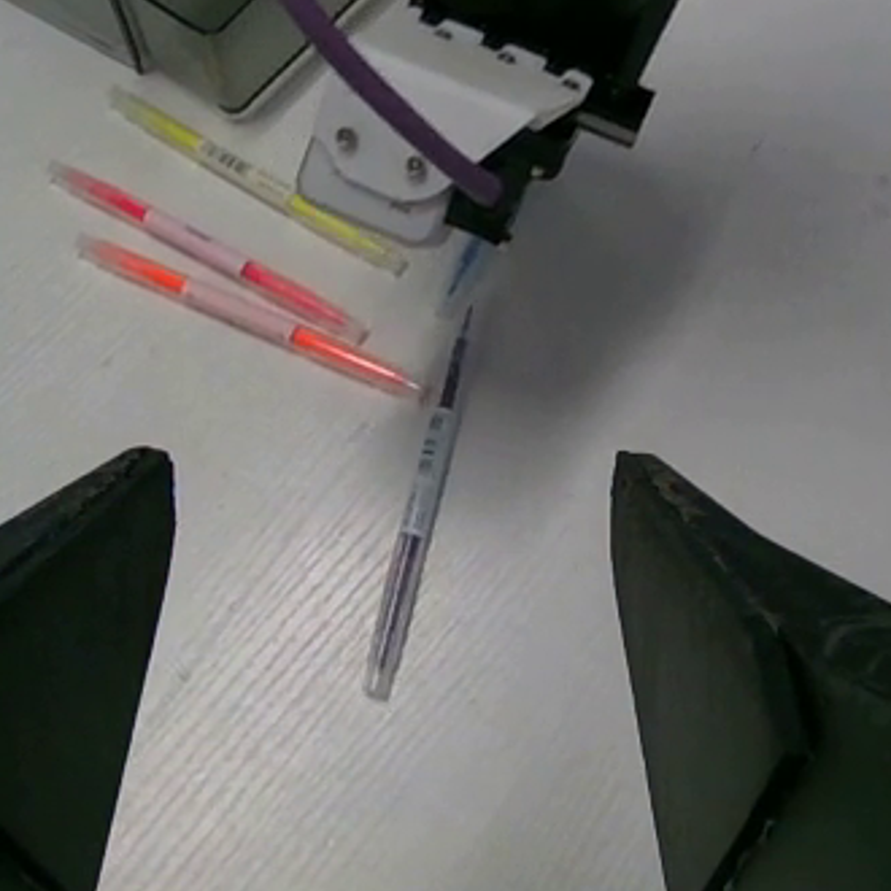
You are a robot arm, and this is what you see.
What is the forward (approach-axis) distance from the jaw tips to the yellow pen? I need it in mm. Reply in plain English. Measured along the approach axis, the fingertips are short of the yellow pen by 244 mm.
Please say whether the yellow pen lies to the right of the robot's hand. no
